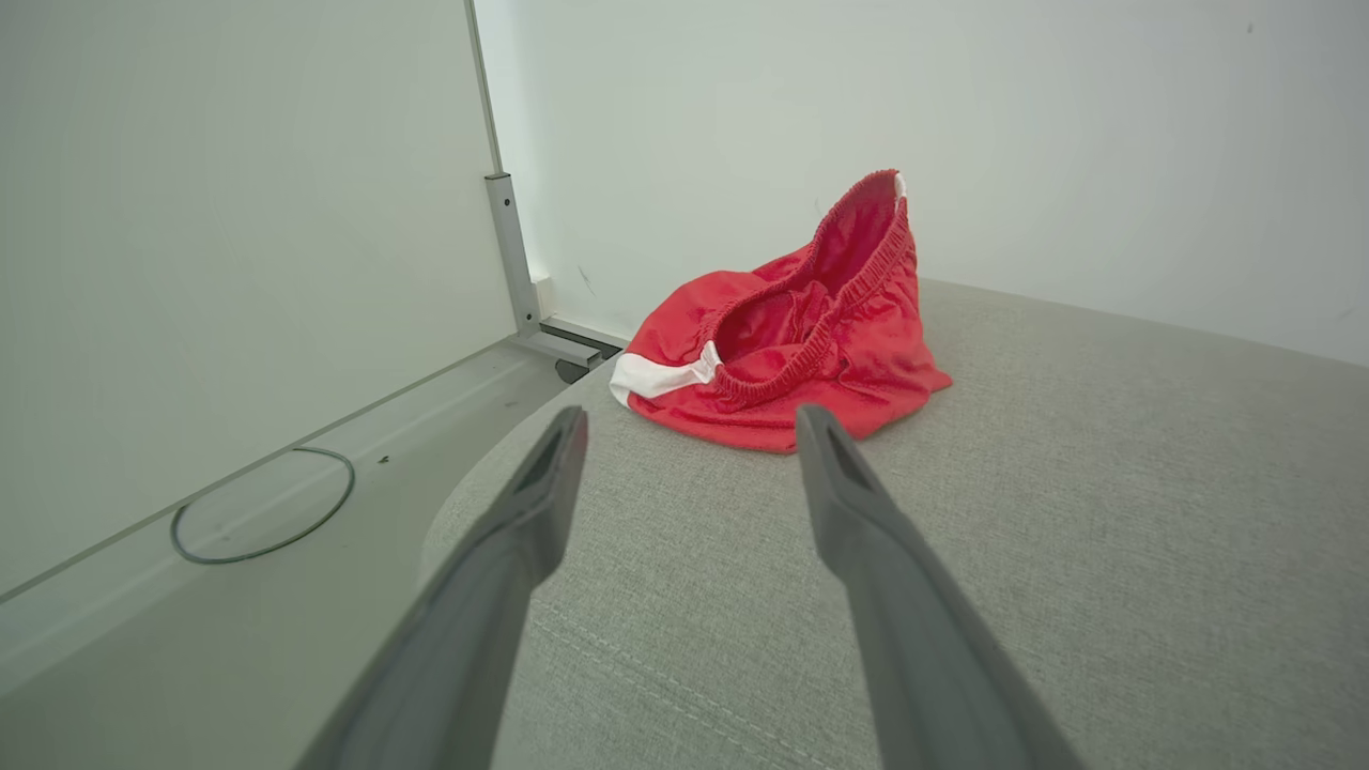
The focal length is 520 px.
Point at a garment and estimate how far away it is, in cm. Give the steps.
Pixel: (786, 335)
Opposite edges: (667, 425), (916, 278)
Span in pixels = √((916 − 667)² + (425 − 278)²) = 289 px
Physical span ≈ 18.6 cm
Depth = focal length × physical span / span in pixels = 520 × 18.6 / 289 = 33.5 cm
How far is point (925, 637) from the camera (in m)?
0.062
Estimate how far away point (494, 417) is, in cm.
99.0
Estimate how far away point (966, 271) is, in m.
0.651
